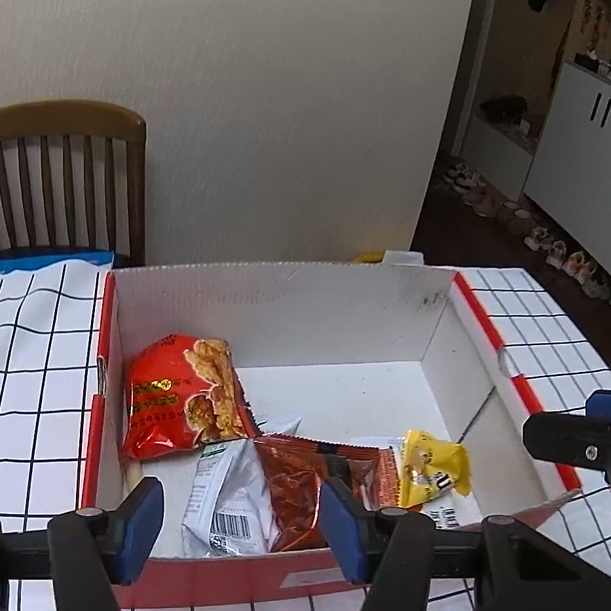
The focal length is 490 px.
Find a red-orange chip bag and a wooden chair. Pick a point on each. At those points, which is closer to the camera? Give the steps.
Red-orange chip bag: at (182, 400), depth ~ 33.4 cm
Wooden chair: at (51, 177), depth ~ 101.7 cm
Comparison: 33.4 < 101.7
Answer: red-orange chip bag
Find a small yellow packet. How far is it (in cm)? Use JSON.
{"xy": [434, 465], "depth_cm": 30.0}
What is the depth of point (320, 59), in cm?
94.4
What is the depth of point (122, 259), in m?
1.102
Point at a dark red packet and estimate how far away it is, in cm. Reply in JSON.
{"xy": [293, 492], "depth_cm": 30.6}
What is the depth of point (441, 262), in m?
1.981
